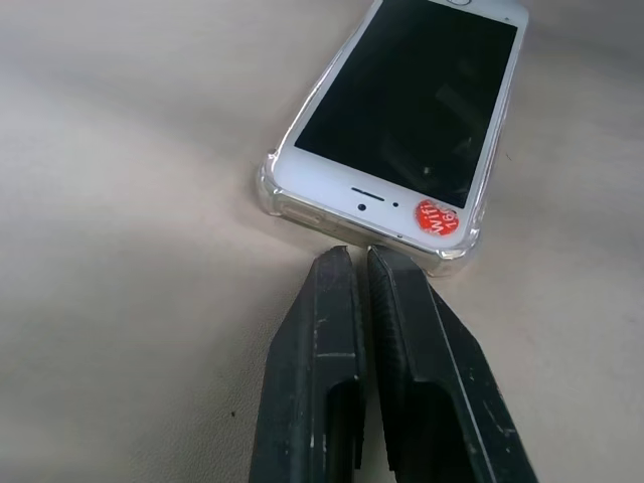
Say the depth of the spot at (508,325).
Looks like 3.9 inches.

Say the depth of the spot at (413,123).
Looks like 4.6 inches.

Say the depth of the dark phone screen seen at (414,101).
Looks like 4.8 inches.

